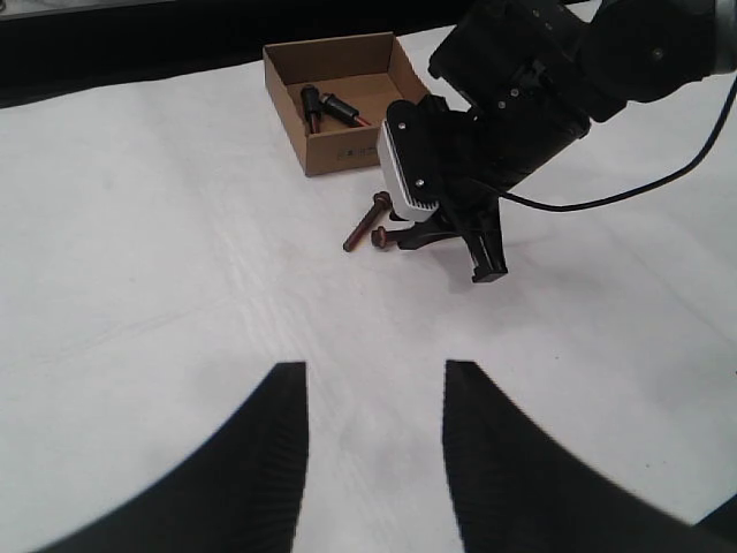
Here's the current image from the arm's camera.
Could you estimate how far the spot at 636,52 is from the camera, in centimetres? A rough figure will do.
28 cm from the camera.
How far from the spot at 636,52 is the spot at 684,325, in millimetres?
Looks like 300 mm.
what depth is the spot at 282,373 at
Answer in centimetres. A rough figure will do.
The spot at 282,373 sits about 11 cm away.
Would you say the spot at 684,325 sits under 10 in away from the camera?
Nope.
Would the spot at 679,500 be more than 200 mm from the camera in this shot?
Yep.
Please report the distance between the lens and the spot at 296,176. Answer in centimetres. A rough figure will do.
Depth: 54 cm.
